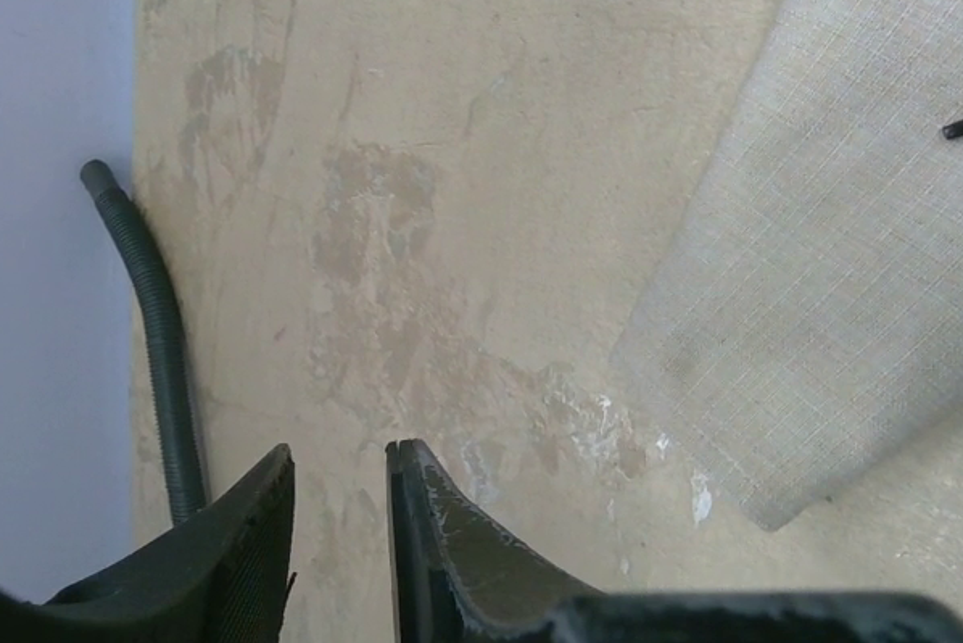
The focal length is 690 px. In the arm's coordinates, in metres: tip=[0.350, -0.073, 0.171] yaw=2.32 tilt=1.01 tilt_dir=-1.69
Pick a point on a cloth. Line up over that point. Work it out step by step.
Cloth: at (857, 273)
Where the gripper would land: (626, 384)
Error right in the image: about 0.064 m
Error up in the image: about 0.039 m
Image right, in the arm's axes = (cos(yaw), sin(yaw)) = (cos(2.32), sin(2.32)) = (-0.681, 0.732)
Image up, in the arm's axes = (-sin(yaw), cos(yaw)) = (-0.732, -0.681)
Move = error right * image right + error up * image up = 0.064 * (-0.681, 0.732) + 0.039 * (-0.732, -0.681) = (-0.072, 0.020) m
Target = tip + move = (0.350, -0.073) + (-0.072, 0.020) = (0.278, -0.053) m
Length of the move = sqrt((-0.072)^2 + 0.020^2) = 0.075 m
Lined up before moving (within 0.02 m)? 0.075 >= 0.02, so no
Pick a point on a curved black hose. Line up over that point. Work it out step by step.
Curved black hose: at (165, 340)
Where the gripper would land: (626, 384)
Error right in the image: about -0.331 m
Error up in the image: about -0.016 m (as if seen from straight overhead; perspective puts the point's pixel above the landing spot)
Image right, in the arm's axes = (cos(yaw), sin(yaw)) = (cos(2.32), sin(2.32)) = (-0.681, 0.732)
Image up, in the arm's axes = (-sin(yaw), cos(yaw)) = (-0.732, -0.681)
Move = error right * image right + error up * image up = -0.331 * (-0.681, 0.732) + (-0.016) * (-0.732, -0.681) = (0.237, -0.231) m
Target = tip + move = (0.350, -0.073) + (0.237, -0.231) = (0.587, -0.304) m
Length of the move = sqrt(0.237^2 + (-0.231)^2) = 0.331 m
Lined up before moving (within 0.02 m)? 0.331 >= 0.02, so no
